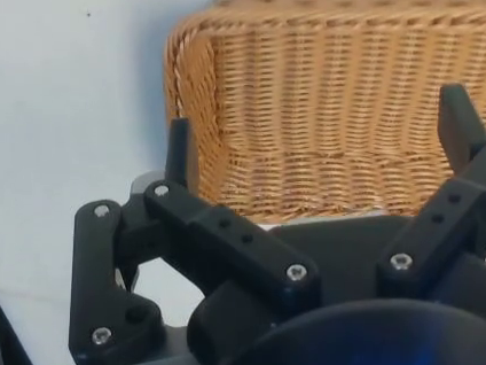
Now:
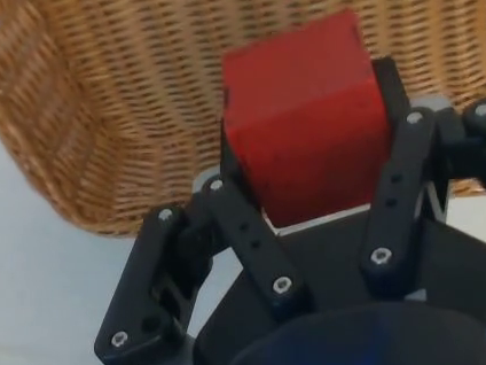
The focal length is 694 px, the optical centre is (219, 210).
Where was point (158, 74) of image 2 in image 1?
[280, 107]
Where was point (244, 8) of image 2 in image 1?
[361, 75]
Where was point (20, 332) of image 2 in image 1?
[55, 287]
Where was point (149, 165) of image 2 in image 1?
[245, 171]
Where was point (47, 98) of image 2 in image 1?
[201, 113]
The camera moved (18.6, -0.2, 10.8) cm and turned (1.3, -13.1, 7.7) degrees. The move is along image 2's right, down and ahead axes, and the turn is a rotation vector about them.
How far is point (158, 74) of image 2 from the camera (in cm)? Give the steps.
In image 1: (280, 107)
Lens distortion: small
Corrected for the turn = (280, 107) rotated by (-1.3, 13.1, -7.7) degrees = (431, 100)
Disparity in x = 431 - 158 = 273 px
Pixels from centre = 431 - 219 = 212 px
Depth = (focal length * move right - pixels from centre * move ahead) / disparity = (694 * 18.6 - 212 * 10.8) / 273 = (12908.4 - 2289.6) / 273 = 10618.8 / 273 = 38.9 cm
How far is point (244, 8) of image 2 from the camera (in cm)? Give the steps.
In image 1: (361, 75)
Lens distortion: small
Corrected for the turn = (361, 75) rotated by (-1.3, 13.1, -7.7) degrees = (516, 52)
Disparity in x = 516 - 244 = 272 px
Pixels from centre = 516 - 219 = 297 px
Depth = (focal length * move right - pixels from centre * move ahead) / disparity = (694 * 18.6 - 297 * 10.8) / 272 = (12908.4 - 3207.6) / 272 = 9700.8 / 272 = 35.7 cm
